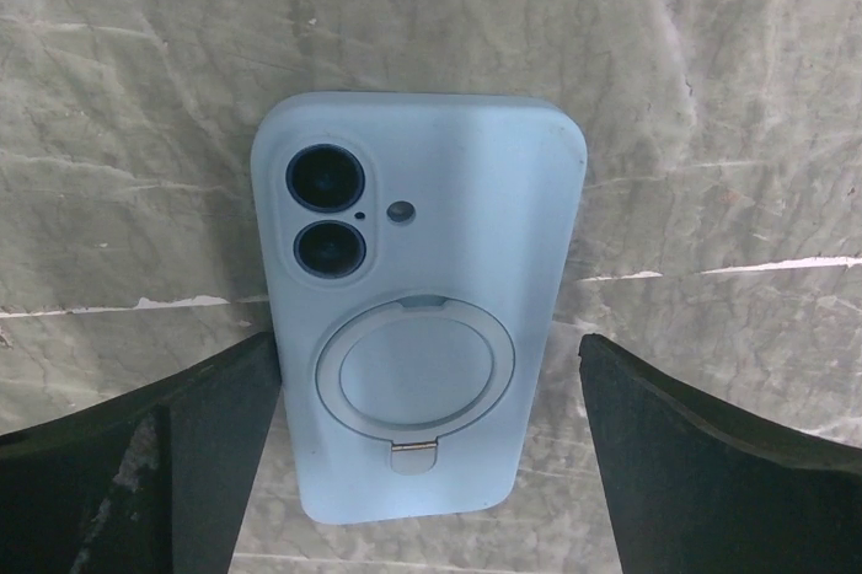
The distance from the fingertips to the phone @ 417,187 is 5.0 cm.
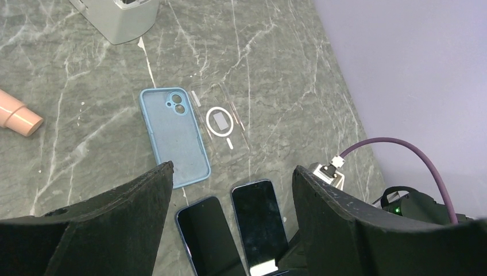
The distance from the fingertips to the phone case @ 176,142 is 24.4 cm.
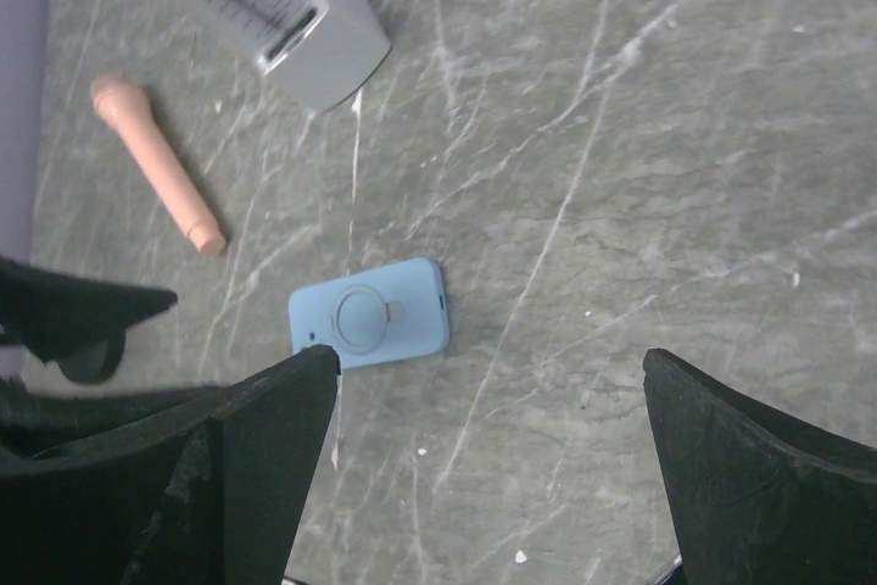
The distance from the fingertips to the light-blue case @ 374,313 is 29.2 cm.
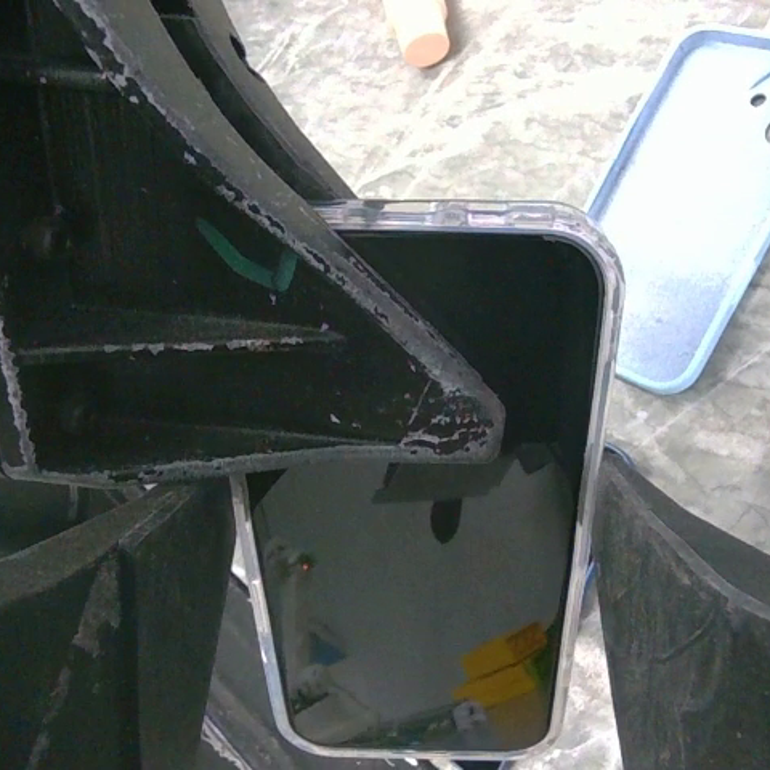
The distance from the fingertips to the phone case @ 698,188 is 20.7 cm.
